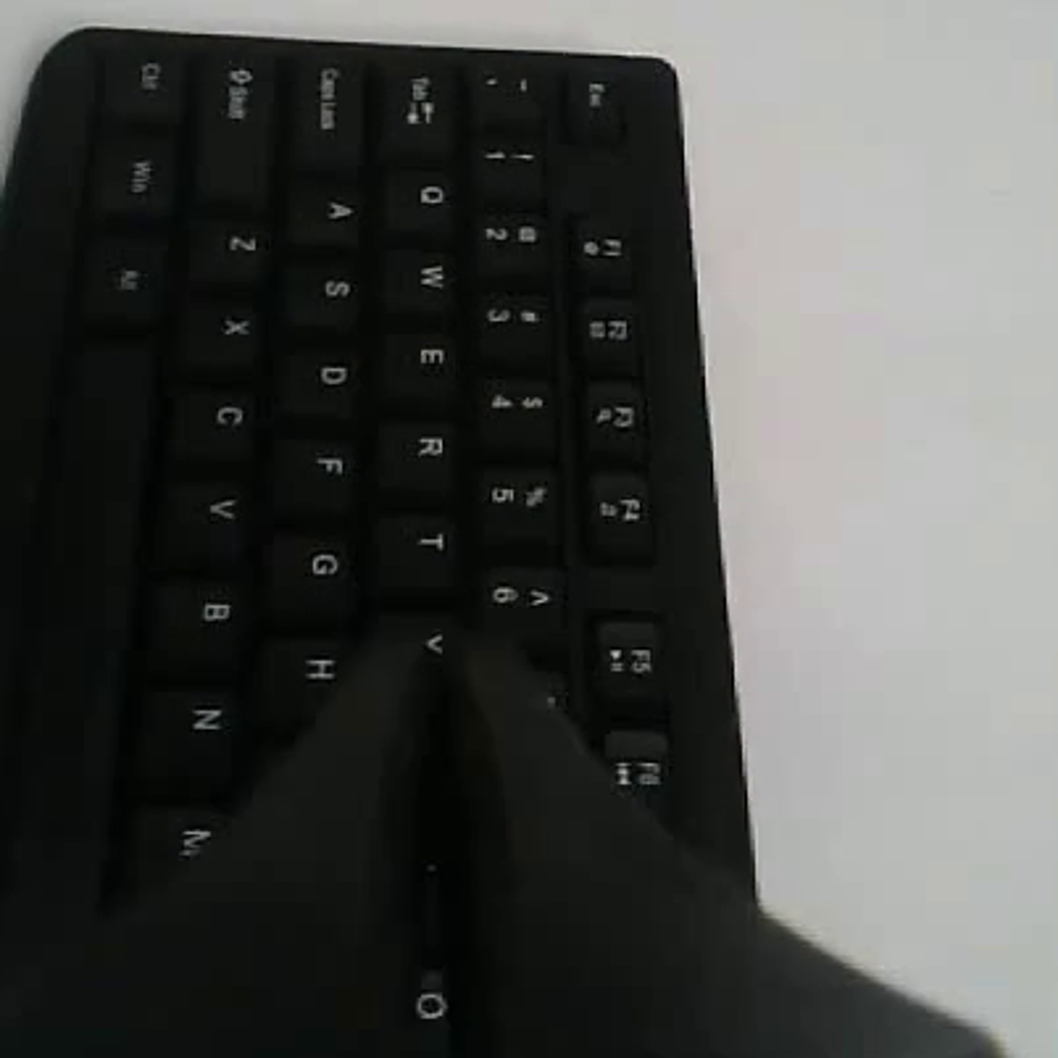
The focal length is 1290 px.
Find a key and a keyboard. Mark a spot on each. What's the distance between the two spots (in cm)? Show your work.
Key: at (238, 85), depth ≈ 27.1 cm
Keyboard: at (335, 343), depth ≈ 25.0 cm
Offset across the image ≈ 5.9 cm
Depth offset = 27.1 − 25.0 = 2.1 cm
Distance = √(offset across the image² + depth offset²) = √(5.9² + 2.1²) = 6.3 cm
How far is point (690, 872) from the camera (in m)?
0.076
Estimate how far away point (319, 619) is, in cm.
22.5
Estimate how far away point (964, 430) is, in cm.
27.3
